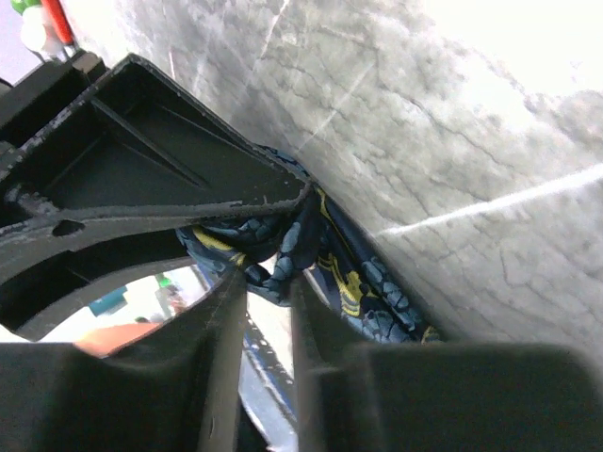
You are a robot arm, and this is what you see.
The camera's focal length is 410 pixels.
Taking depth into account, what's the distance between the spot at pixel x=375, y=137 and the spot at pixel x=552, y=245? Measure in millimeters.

51 mm

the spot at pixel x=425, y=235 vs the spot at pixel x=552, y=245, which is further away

the spot at pixel x=425, y=235

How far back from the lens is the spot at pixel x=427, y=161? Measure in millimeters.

102 mm

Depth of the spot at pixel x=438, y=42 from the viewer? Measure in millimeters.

84 mm

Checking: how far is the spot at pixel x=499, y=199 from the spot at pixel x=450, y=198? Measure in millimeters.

13 mm

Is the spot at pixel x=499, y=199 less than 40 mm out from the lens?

no

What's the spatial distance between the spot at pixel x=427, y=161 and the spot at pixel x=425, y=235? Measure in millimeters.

24 mm

